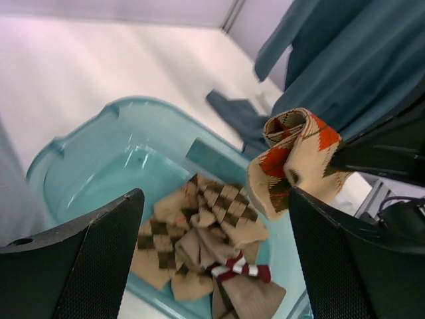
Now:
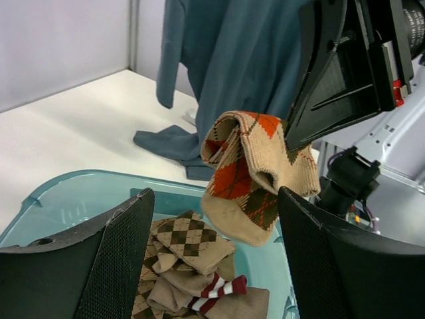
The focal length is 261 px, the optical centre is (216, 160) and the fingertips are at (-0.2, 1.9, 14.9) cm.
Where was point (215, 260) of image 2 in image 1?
[249, 239]
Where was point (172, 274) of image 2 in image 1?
[205, 233]
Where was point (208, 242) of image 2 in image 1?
[248, 219]
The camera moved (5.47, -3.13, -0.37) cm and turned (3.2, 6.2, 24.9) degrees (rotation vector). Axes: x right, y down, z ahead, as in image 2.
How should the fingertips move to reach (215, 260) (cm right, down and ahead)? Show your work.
In image 1: (249, 239)
Lens distortion: small
With the camera's turn undone = (249, 239) rotated by (-3.2, -6.2, -24.9) degrees = (255, 238)
Parallax in x = 255 - 215 = 40 px
Pixels from centre = 255 - 216 = 39 px
Depth = (focal length * move right - pixels from centre * move ahead) / parallax = (261 * 5.47 - 39 * (-0.37)) / 40 = (1427.67 - (-14.43)) / 40 = 1442.1 / 40 = 36.1 cm
Right of the camera = (x - centre x) * depth / focal length = (215 - 216) * 36.1 / 261 = -0.1 cm
Down from the camera = (y - centre y) * depth / focal length = (260 - 160) * 36.1 / 261 = 13.8 cm
From the fingertips = (right, down, depth) - fingertips = (-0.1, 13.8, 36.1) - (-0.2, 1.9, 14.9) = (0.1, 11.9, 21.2) cm
If I closed now, would that point be between the fingertips? no
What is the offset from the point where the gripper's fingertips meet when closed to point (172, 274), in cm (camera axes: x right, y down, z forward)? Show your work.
In image 1: (205, 233)
Lens distortion: small
With the camera's turn undone = (205, 233) rotated by (-3.2, -6.2, -24.9) degrees = (213, 253)
Parallax in x = 213 - 172 = 41 px
Pixels from centre = 213 - 216 = -3 px
Depth = (focal length * move right - pixels from centre * move ahead) / parallax = (261 * 5.47 - (-3) * (-0.37)) / 41 = (1427.67 - 1.11) / 41 = 1426.56 / 41 = 34.8 cm
Right of the camera ~ -5.9 cm
Down from the camera ~ 15.4 cm
From the fingertips = (right, down, depth) - fingertips = (-5.9, 15.4, 34.8) - (-0.2, 1.9, 14.9) = (-5.7, 13.5, 19.9) cm
If I closed now, would that point be between the fingertips? no
